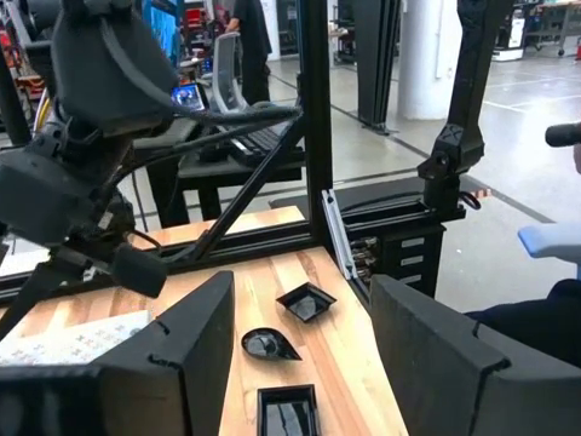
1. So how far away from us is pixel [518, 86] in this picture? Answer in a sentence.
It's roughly 554.2 cm from the lens.
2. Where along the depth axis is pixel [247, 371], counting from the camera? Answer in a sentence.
It's roughly 46.7 cm from the lens.
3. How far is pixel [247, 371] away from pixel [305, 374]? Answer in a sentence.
That's roughly 7.0 cm.
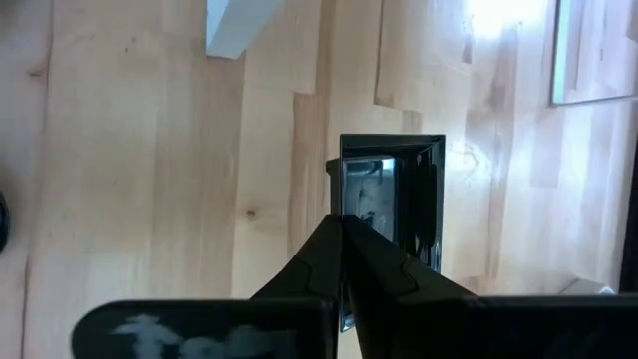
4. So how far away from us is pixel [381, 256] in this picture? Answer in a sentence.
It's roughly 7.5 cm from the lens.
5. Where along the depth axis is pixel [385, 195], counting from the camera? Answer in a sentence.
It's roughly 13.1 cm from the lens.
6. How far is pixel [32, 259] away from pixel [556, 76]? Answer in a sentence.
That's roughly 40.5 cm.
